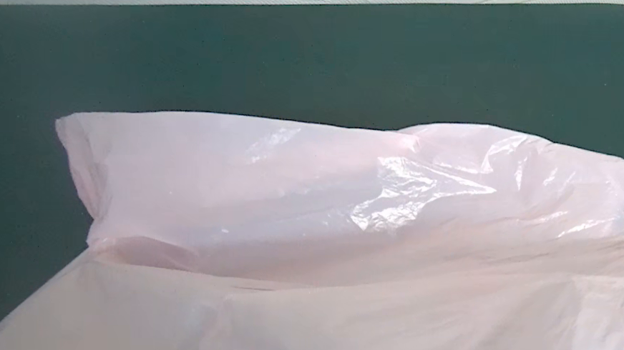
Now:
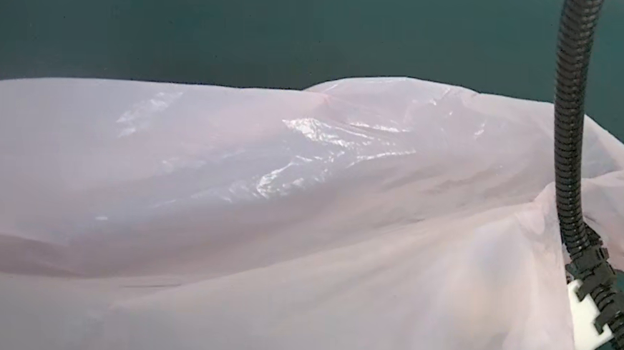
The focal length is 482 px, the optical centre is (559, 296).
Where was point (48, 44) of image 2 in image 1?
[150, 85]
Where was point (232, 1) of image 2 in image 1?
[298, 38]
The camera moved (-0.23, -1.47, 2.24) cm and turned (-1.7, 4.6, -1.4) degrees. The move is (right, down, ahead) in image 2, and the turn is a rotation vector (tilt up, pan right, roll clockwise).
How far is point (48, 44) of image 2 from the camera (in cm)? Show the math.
Match in image 1: (150, 85)
Lens distortion: small, but non-square pixels can throw off triangulation
Depth by eye ≈ 30.8 cm
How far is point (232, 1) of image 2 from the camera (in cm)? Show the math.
Match in image 1: (298, 38)
Lens distortion: small, but non-square pixels can throw off triangulation
Depth by eye ≈ 36.8 cm
